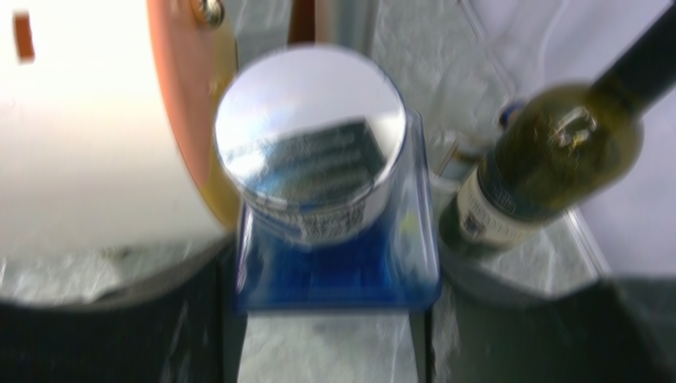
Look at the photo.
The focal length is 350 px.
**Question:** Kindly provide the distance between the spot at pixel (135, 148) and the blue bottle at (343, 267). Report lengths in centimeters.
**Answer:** Somewhere around 14.1 cm.

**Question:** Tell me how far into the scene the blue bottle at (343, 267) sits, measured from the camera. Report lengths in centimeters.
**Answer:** I'd say 9.5 cm.

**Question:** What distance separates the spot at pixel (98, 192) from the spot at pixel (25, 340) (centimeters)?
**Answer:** About 17.8 cm apart.

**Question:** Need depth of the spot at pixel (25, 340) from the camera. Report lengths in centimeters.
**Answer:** Roughly 4.3 cm from the viewpoint.

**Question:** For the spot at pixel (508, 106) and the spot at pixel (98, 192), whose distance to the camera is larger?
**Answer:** The spot at pixel (508, 106) is the farther one.

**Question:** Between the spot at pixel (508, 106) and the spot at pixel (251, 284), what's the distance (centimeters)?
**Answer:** Roughly 26.1 cm in a straight line.

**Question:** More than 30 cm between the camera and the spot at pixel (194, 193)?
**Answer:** No.

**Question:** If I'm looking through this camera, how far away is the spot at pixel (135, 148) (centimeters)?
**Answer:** Its depth is about 17.6 cm.

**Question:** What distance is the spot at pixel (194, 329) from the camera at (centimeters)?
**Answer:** Somewhere near 8.3 cm.

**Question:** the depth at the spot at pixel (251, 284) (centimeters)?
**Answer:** Roughly 9.5 cm.

